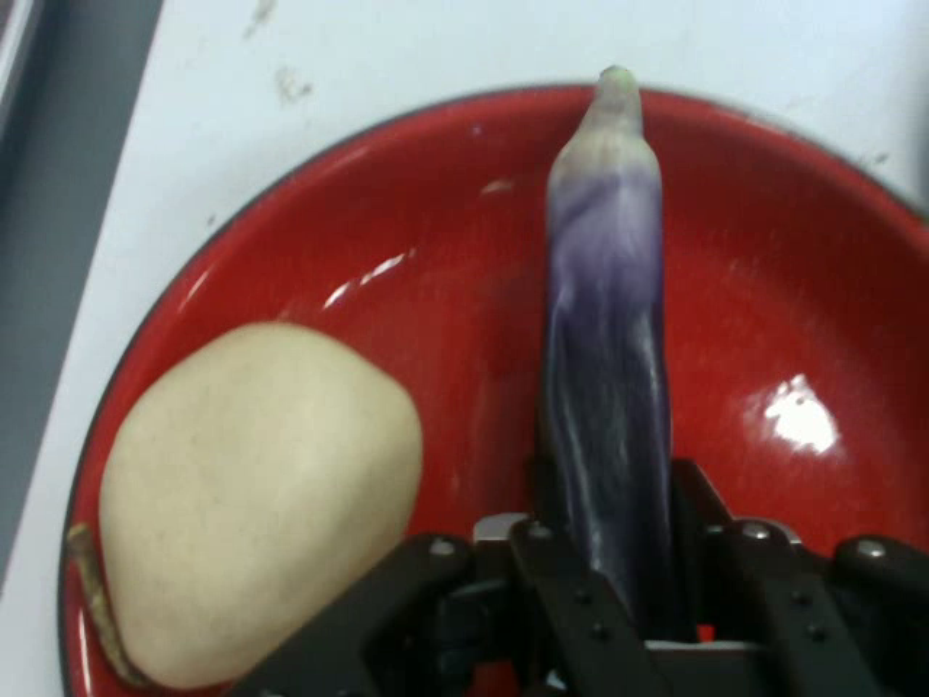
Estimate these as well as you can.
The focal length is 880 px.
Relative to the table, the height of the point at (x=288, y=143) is 0 cm.
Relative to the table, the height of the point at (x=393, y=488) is 3 cm.
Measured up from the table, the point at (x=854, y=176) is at 3 cm.
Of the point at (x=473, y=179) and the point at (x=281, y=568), the point at (x=281, y=568) is higher.
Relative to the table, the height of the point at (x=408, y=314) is 0 cm.
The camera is 24 cm above the table.
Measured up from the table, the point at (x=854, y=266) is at 2 cm.
